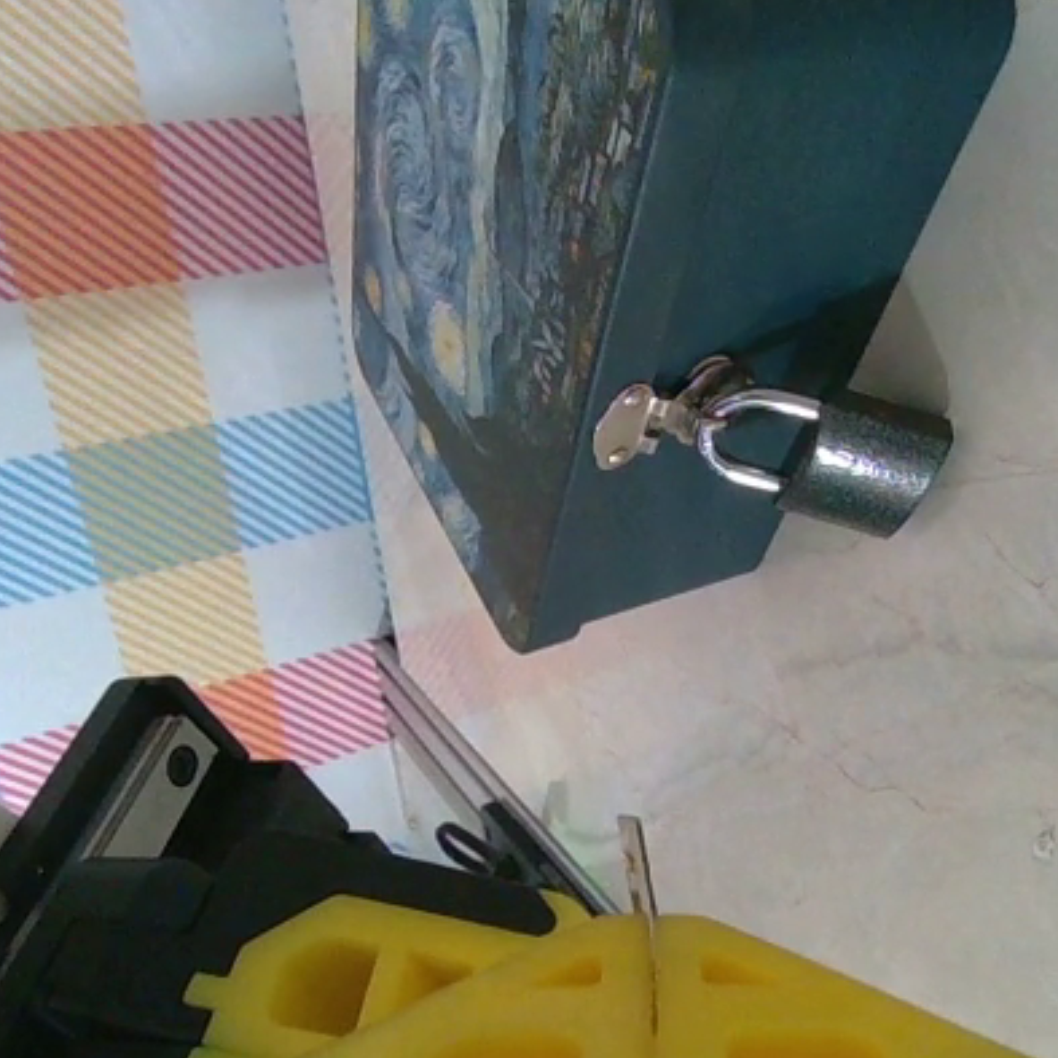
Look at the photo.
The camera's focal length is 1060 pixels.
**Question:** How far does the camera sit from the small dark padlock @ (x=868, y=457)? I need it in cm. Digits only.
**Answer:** 21.7

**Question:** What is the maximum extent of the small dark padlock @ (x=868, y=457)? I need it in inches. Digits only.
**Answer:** 2.0

